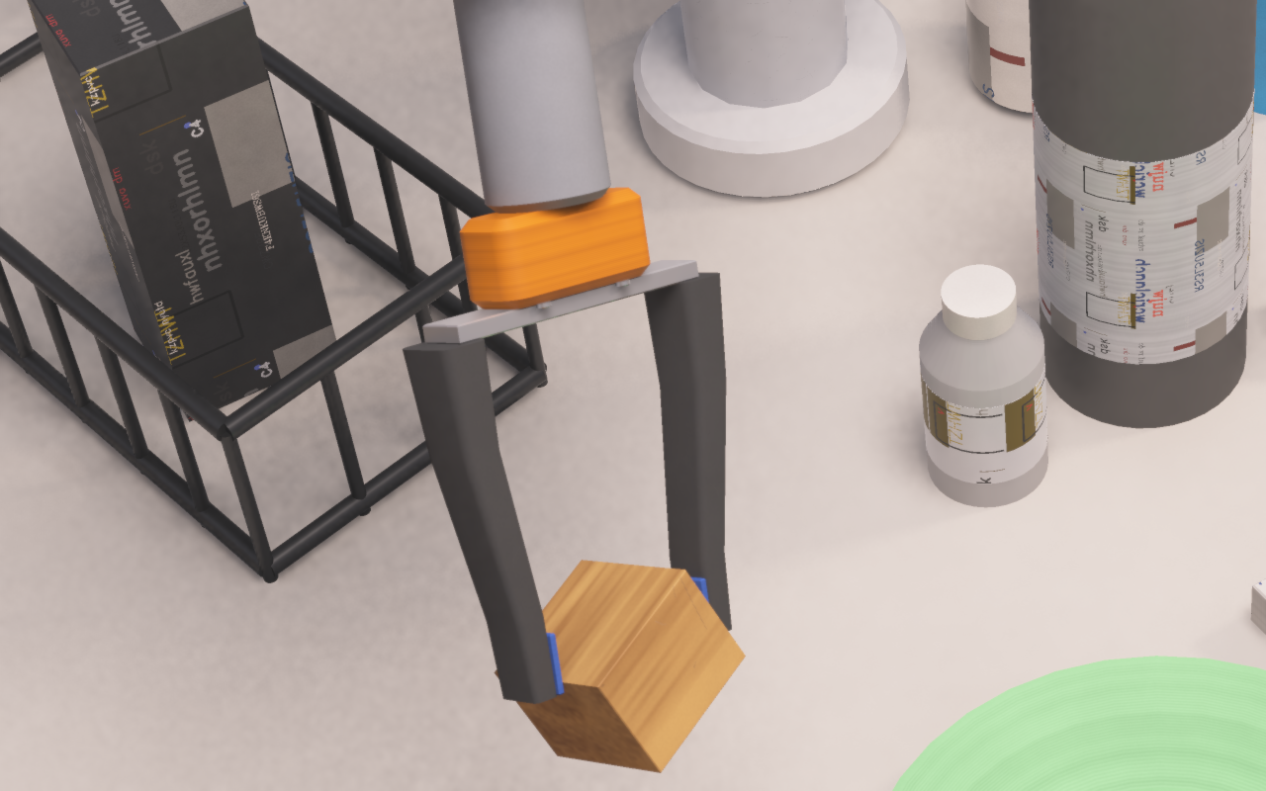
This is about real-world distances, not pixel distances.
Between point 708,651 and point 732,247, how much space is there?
1.532 ft

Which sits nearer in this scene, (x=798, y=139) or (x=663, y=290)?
(x=663, y=290)

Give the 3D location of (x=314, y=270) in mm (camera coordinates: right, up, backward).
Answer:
(-140, 55, -1436)

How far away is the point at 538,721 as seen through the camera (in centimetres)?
106.7

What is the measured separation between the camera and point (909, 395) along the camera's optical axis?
4.661 feet

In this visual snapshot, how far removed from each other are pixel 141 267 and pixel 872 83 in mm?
352

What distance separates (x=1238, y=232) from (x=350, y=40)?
0.498 m

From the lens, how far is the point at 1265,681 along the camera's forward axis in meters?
1.266

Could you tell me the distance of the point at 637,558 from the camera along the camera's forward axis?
1375mm

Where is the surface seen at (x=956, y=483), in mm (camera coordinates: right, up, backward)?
(135, -37, -1367)

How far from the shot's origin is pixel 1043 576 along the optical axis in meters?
1.343

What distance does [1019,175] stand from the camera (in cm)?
150.6

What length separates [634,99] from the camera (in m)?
1.573

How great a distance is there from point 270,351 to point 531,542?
0.158 metres

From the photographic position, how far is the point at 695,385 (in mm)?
1070

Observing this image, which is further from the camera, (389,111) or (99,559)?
(389,111)

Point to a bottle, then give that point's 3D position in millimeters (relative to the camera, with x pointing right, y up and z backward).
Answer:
(983, 392), at (141, 1, -1320)

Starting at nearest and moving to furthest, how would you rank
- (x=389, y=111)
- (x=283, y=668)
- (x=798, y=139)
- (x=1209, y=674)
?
(x=1209, y=674), (x=283, y=668), (x=798, y=139), (x=389, y=111)
